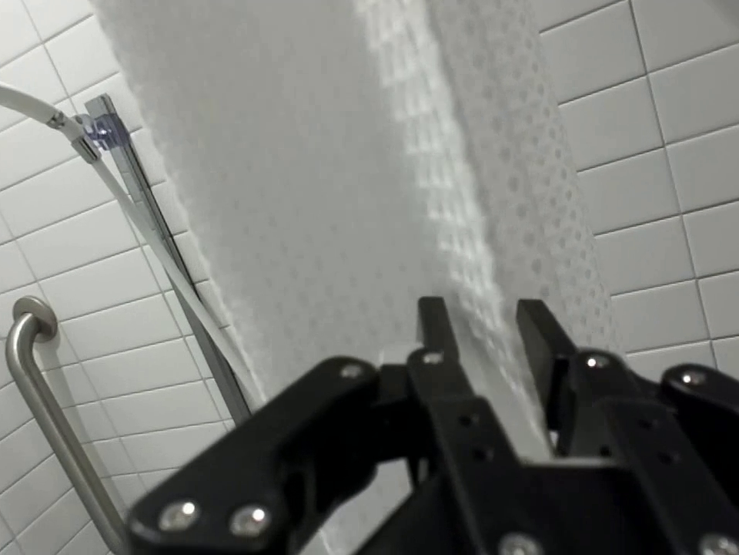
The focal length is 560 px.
Depth reading at the waffle-textured shower curtain at (322, 176)? Answer in cm.
21.1 centimeters
Depth reading at the spot at (688, 350)? Answer in cm.
69.8 centimeters
Depth reading at the spot at (726, 331)? Answer in cm.
67.4 centimeters
Depth reading at the spot at (61, 301)? Answer in cm.
94.4 centimeters
Depth reading at the spot at (369, 249)? Answer in cm.
21.0 centimeters
Depth reading at the spot at (326, 125)? Answer in cm.
20.6 centimeters
